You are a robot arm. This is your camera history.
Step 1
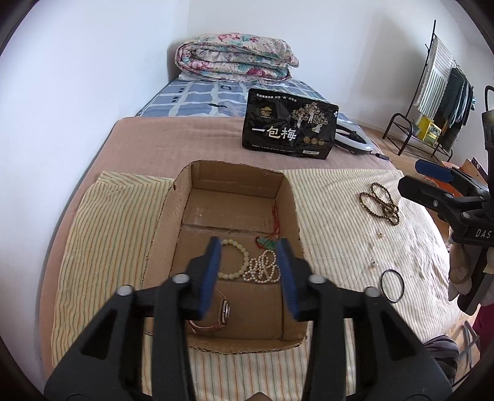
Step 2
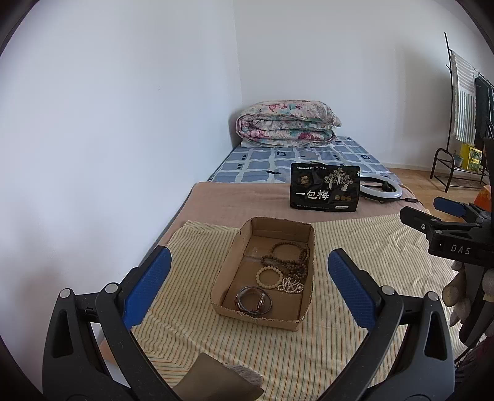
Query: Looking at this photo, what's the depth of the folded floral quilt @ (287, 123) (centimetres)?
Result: roughly 123.0 cm
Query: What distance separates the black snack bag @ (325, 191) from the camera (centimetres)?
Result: roughly 57.8 cm
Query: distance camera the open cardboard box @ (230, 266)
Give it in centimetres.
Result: roughly 39.0 cm
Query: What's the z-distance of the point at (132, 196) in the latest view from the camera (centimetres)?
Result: roughly 43.5 cm
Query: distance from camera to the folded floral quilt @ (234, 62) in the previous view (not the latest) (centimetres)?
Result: roughly 92.5 cm
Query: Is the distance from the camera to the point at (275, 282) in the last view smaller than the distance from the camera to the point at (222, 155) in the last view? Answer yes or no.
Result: yes
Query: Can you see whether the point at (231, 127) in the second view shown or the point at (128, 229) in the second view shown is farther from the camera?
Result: the point at (231, 127) in the second view shown
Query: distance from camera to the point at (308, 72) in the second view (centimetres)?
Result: roughly 138.2 cm
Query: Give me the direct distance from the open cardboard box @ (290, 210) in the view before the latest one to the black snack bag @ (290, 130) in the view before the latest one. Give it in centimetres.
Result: roughly 25.1 cm
